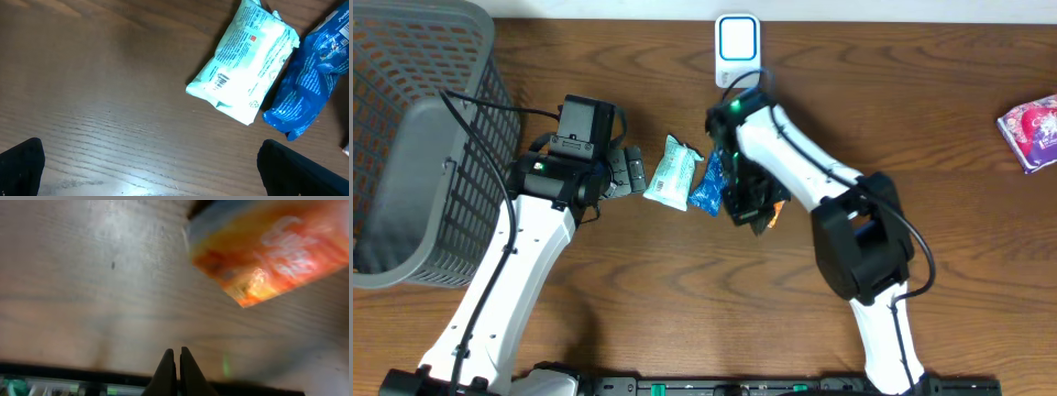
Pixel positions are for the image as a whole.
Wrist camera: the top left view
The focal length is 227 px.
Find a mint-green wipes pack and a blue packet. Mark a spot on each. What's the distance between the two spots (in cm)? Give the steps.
Mint-green wipes pack: at (245, 56), depth ≈ 23.4 cm
Blue packet: at (318, 64), depth ≈ 24.4 cm
Offset across the image ≈ 8.5 cm
Depth offset = 24.4 - 23.4 = 1.0 cm
Straight-line distance = sqrt(offset across the image^2 + depth offset^2) = sqrt(8.5^2 + 1.0^2) = 8.6 cm
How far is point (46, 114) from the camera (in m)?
0.258
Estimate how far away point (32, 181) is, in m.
0.092
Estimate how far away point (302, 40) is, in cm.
27.1
